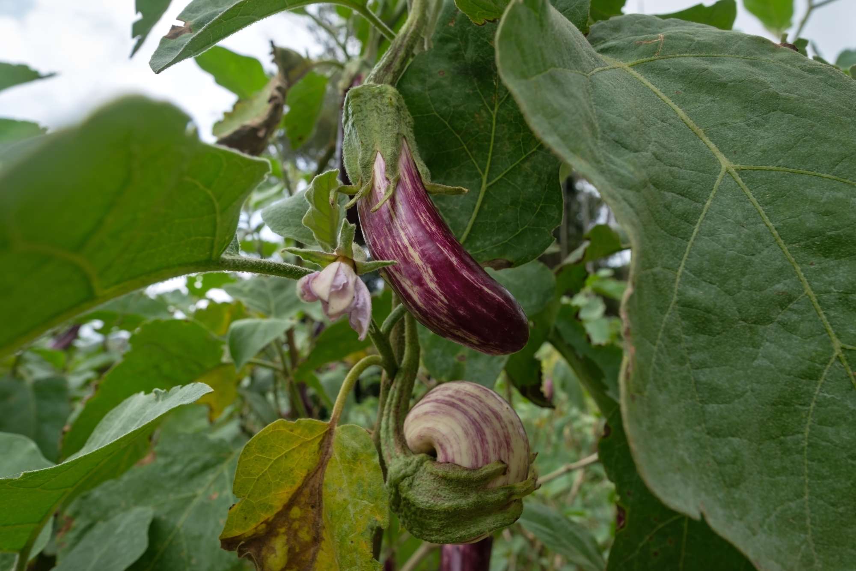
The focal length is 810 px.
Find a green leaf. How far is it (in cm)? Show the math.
Pixel: (148, 370)
Edge pixels: (62, 440), (204, 329)
Span in pixels = √((204 − 62)² + (440 − 329)²) = 180 px
True span ≈ 14.9 cm
Distance = focal length × true span / span in pixels = 810 × 14.9 / 180 = 67.0 cm
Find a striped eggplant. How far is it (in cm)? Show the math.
Pixel: (421, 231)
Edge pixels: (349, 92), (495, 354)
Span in pixels = √((495 − 349)² + (354 − 92)²) = 300 px
True span ≈ 13.0 cm
Distance = focal length × true span / span in pixels = 810 × 13.0 / 300 = 35.1 cm
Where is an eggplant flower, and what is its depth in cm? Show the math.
Pixel: (339, 295)
Edge pixels: (310, 273), (370, 319)
Span in pixels = √((370 − 310)² + (319 − 273)²) = 76 px
True span ≈ 3.1 cm
Distance = focal length × true span / span in pixels = 810 × 3.1 / 76 = 33.0 cm
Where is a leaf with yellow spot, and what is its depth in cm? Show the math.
Pixel: (307, 499)
Edge pixels: (220, 543), (377, 461)
Span in pixels = √((377 − 220)² + (543 − 461)²) = 177 px
True span ≈ 8.4 cm
Distance = focal length × true span / span in pixels = 810 × 8.4 / 177 = 38.4 cm
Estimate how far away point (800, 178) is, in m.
0.336
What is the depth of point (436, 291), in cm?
34.3
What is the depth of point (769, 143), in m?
0.348
